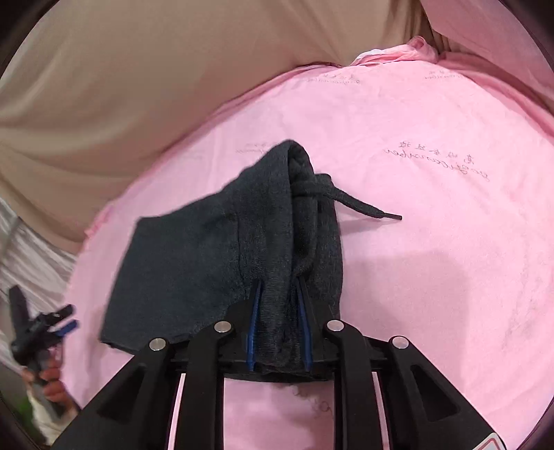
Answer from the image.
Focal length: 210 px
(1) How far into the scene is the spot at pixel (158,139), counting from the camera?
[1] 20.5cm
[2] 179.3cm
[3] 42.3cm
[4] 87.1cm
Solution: [3] 42.3cm
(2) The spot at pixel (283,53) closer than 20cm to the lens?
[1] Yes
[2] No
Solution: [2] No
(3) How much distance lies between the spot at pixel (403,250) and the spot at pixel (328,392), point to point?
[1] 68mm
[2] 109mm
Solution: [2] 109mm
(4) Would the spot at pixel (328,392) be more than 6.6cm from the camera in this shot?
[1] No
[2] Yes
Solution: [2] Yes
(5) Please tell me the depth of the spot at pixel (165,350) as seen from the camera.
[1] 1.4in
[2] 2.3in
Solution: [2] 2.3in
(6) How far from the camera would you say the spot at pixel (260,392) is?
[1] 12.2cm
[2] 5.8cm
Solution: [1] 12.2cm
